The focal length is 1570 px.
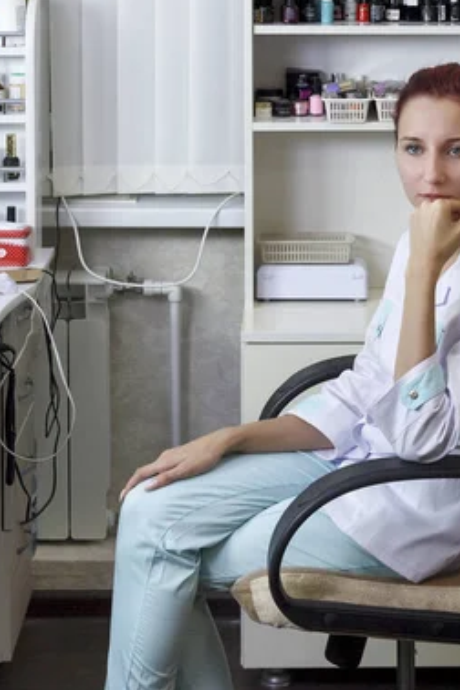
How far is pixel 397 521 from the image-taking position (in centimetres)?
207

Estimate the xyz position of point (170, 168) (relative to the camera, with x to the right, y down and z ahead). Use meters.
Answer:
(-0.13, -0.39, 3.45)

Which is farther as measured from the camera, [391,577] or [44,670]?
[44,670]

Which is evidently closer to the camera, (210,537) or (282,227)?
(210,537)

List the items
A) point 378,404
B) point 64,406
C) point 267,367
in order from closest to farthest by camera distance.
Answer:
1. point 378,404
2. point 267,367
3. point 64,406

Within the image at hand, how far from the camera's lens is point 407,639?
7.03ft

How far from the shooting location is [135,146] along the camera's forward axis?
3447 mm

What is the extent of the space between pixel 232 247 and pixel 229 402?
358mm

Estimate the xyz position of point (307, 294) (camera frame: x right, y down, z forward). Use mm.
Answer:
(158, -102, 3212)

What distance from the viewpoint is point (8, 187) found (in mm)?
3222

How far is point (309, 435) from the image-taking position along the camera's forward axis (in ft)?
7.53

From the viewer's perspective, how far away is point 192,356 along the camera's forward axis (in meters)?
3.60

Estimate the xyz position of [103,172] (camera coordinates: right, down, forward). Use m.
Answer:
(-0.28, -0.38, 3.45)

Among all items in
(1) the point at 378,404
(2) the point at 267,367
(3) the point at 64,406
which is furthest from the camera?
(3) the point at 64,406

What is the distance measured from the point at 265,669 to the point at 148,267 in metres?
0.99

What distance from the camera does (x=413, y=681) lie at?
228 cm

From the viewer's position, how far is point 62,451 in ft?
11.5

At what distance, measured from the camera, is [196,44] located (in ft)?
11.2

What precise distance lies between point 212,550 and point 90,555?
4.48 ft

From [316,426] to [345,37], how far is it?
4.22 ft

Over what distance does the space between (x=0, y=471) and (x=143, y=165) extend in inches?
33.8

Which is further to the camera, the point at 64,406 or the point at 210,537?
the point at 64,406

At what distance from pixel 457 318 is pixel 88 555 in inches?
65.0
